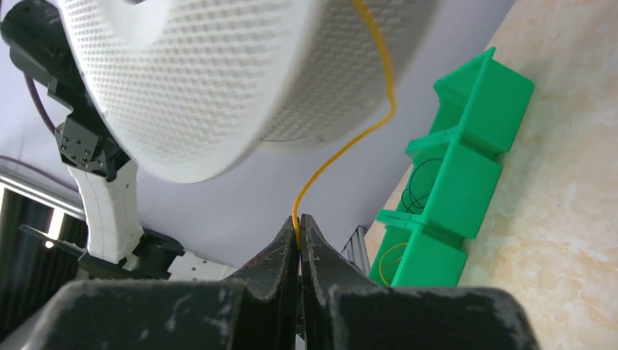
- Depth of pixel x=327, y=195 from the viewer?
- approximately 30.5 inches
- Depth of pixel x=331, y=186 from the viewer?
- approximately 30.1 inches
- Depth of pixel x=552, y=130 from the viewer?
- approximately 13.8 inches
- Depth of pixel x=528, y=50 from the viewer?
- approximately 17.9 inches
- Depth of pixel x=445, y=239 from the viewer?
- approximately 15.6 inches
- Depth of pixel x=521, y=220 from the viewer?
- approximately 13.2 inches
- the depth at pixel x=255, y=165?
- approximately 29.6 inches
